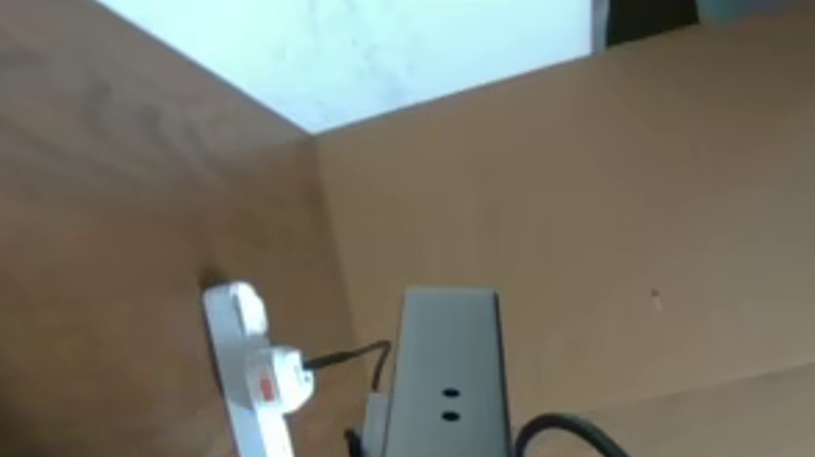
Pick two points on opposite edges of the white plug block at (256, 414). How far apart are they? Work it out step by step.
Real span ≈ 5.9 cm
Opposite edges: (230, 421), (303, 403)
Apparent span = √((303 - 230)² + (421 - 403)²) = 75 px
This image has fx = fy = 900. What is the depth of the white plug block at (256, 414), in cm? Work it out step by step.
Depth = focal length · real span / apparent span = 900 · 5.9 / 75 = 70.8 cm
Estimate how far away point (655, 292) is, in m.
1.05
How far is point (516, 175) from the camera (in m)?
1.08
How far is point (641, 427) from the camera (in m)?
1.06
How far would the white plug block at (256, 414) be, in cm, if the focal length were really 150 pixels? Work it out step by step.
Depth = focal length · real span / apparent span = 150 · 5.9 / 75 = 11.8 cm
